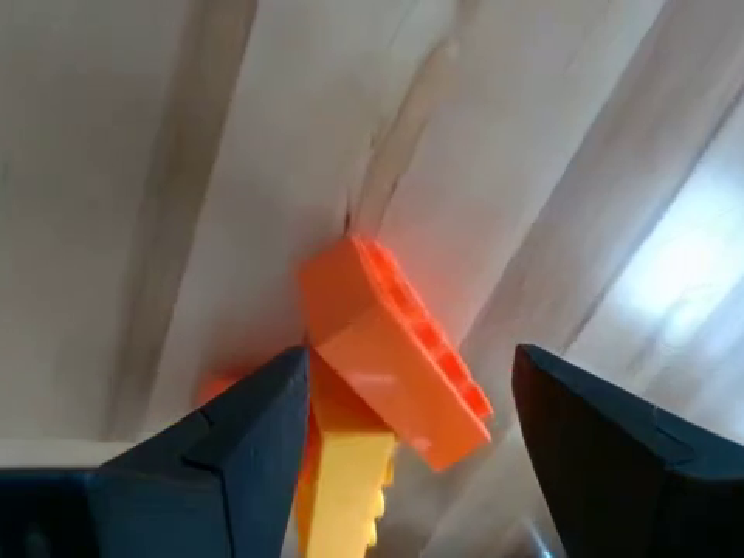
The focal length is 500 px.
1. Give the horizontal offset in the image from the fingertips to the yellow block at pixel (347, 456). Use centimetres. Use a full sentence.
Measured sideways from the fingers, the position of the yellow block at pixel (347, 456) is 1.6cm to the left.
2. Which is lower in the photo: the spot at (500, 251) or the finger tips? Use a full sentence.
The finger tips are lower in the photo.
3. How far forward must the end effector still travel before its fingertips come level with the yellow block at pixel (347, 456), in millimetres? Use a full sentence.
The gripper's remaining advance to be level with the yellow block at pixel (347, 456) is 6mm.
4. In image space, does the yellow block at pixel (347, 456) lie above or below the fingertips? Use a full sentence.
In the photo, the yellow block at pixel (347, 456) is below the fingertips.
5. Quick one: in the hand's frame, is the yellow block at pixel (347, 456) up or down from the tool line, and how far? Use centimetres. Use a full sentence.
The TCP, moving up or down in the tool frame to center on the yellow block at pixel (347, 456), needs to go 3.0cm down.
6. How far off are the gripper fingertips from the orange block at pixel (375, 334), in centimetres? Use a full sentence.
From the end effector fingertips to the orange block at pixel (375, 334) it is 1.1cm.
